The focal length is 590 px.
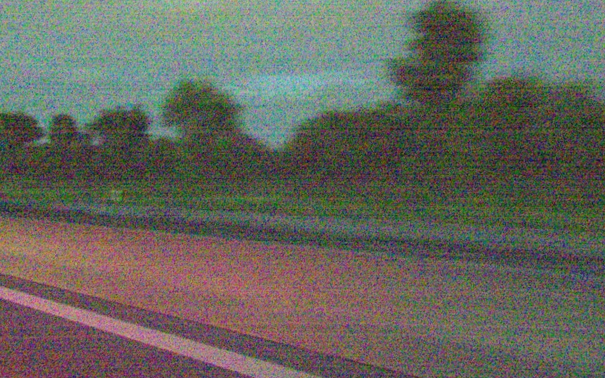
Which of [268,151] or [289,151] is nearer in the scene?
[289,151]

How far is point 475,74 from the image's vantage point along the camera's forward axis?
104 feet

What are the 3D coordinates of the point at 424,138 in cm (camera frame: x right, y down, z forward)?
(596, -245, 2965)

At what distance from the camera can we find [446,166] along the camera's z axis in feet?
96.4

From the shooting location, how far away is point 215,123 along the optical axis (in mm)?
41090

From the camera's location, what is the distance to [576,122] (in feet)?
86.3

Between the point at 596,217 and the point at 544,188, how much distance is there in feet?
14.9

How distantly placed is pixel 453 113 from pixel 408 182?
164 inches

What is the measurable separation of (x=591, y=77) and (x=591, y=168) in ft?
12.5

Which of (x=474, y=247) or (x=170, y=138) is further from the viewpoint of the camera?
(x=170, y=138)

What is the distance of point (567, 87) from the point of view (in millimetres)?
26559

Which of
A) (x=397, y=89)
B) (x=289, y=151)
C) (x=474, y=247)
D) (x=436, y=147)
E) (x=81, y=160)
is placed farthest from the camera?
(x=81, y=160)

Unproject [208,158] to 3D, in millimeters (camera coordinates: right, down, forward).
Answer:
(-6532, -2032, 40886)

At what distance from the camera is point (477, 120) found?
28.4 metres

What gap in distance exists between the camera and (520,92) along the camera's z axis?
1102 inches

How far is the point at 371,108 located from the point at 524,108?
915 centimetres

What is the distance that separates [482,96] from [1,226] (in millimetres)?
24438

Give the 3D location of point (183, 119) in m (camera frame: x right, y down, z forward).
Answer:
(-8.37, -4.74, 41.24)

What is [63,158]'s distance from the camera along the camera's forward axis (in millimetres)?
53793

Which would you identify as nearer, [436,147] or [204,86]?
[436,147]

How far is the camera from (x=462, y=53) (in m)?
29.1

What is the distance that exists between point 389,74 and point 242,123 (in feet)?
48.8

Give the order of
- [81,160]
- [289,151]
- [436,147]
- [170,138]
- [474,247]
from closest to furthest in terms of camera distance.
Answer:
[474,247]
[436,147]
[289,151]
[170,138]
[81,160]
